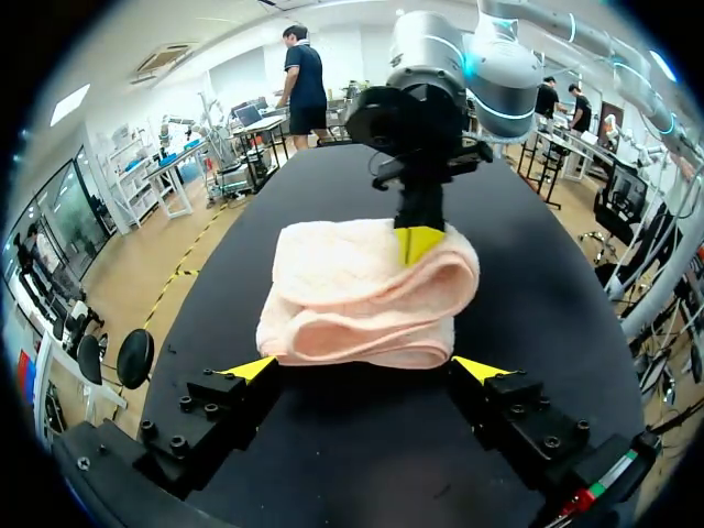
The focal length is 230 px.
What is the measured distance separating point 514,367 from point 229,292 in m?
0.360

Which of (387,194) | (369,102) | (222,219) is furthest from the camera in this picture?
(222,219)

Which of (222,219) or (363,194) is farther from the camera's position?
(222,219)

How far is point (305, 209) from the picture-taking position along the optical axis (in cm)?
40.7

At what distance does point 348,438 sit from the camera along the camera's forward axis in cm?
16.2

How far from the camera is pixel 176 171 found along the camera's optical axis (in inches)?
103.60

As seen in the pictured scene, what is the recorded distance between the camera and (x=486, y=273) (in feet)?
0.898

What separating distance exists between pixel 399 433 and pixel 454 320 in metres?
0.131

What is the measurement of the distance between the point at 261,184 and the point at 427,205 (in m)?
2.291

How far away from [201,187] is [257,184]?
4.429 feet

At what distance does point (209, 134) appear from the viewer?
1734 mm

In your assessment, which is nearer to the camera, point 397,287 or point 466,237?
point 397,287

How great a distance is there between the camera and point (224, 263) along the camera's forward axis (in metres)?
0.328

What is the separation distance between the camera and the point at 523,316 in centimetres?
22.4

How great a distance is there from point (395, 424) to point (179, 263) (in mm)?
2025

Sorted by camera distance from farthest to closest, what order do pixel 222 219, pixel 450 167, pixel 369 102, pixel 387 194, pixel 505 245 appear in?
pixel 222 219 → pixel 387 194 → pixel 505 245 → pixel 450 167 → pixel 369 102

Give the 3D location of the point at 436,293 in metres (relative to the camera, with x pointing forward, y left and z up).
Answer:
(0.192, -0.064, -0.018)

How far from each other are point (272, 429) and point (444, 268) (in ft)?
0.696

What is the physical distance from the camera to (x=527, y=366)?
7.18 inches

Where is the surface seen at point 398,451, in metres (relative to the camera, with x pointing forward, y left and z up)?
(0.150, -0.031, -0.150)

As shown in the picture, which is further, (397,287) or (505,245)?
(505,245)

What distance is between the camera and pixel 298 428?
169 millimetres

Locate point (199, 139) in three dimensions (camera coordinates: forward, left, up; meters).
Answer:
(2.025, 2.008, 1.656)
